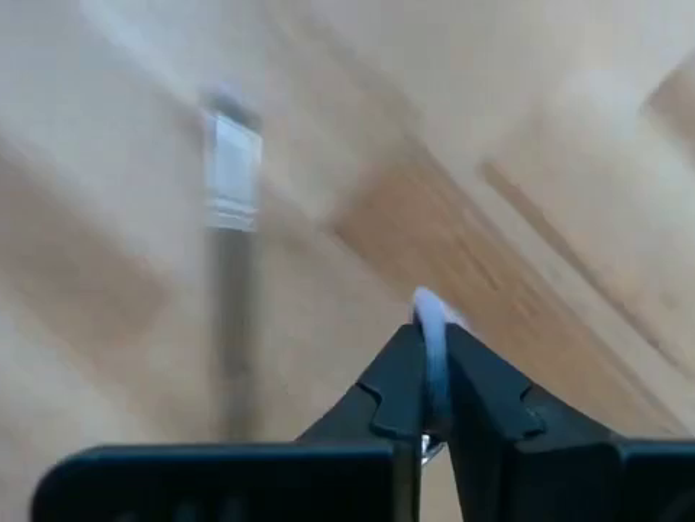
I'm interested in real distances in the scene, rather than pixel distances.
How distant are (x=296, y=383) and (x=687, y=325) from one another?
12.6 centimetres

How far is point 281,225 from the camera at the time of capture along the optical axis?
0.146m

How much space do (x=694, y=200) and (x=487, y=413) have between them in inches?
4.62

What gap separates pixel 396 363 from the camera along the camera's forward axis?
82 millimetres

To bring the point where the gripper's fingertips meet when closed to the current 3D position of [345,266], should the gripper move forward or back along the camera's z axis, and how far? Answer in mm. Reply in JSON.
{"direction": "forward", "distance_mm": 38}

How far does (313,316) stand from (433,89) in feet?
0.255

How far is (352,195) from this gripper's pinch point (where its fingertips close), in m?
0.055

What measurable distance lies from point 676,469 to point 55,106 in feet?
0.558

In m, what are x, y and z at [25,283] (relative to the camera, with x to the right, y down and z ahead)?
(-0.100, 0.007, 0.155)

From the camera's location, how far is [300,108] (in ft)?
0.461

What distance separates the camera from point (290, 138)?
142mm

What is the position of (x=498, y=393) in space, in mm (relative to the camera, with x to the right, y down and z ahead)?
(23, 20, 69)

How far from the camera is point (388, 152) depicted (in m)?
0.140

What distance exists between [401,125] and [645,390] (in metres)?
0.115

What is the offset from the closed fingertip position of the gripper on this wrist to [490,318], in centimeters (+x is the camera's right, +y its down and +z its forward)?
(2.4, -0.1, 3.6)

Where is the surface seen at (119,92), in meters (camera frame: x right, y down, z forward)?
(-0.067, -0.050, 0.144)

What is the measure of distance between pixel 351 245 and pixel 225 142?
0.048 m

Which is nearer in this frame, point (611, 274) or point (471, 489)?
point (471, 489)

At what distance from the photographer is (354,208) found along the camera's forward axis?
14.3 cm

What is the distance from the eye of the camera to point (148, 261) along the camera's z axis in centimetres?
15.1

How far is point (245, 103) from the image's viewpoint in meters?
0.142

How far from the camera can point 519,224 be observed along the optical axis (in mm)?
140

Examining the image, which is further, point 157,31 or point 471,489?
point 157,31

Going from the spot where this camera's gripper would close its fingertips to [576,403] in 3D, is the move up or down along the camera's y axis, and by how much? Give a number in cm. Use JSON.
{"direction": "down", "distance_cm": 2.8}

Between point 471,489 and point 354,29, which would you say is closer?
point 471,489
